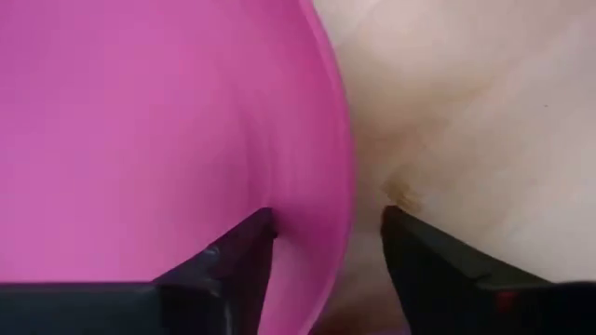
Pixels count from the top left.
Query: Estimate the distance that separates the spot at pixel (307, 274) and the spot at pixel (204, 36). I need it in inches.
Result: 3.6in
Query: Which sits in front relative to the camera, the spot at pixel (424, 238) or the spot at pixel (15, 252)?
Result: the spot at pixel (424, 238)
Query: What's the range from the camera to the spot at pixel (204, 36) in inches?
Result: 4.3in
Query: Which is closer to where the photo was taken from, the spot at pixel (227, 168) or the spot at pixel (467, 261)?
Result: the spot at pixel (467, 261)
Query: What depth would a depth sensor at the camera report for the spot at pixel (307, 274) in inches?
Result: 4.1in
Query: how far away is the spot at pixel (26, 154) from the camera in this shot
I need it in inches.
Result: 4.9in
